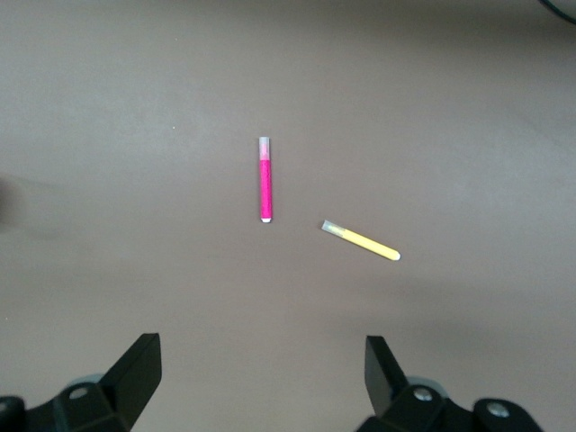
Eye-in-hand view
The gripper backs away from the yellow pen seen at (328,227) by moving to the left.
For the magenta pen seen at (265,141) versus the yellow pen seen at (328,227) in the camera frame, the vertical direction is up.
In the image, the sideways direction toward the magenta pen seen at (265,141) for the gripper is left.
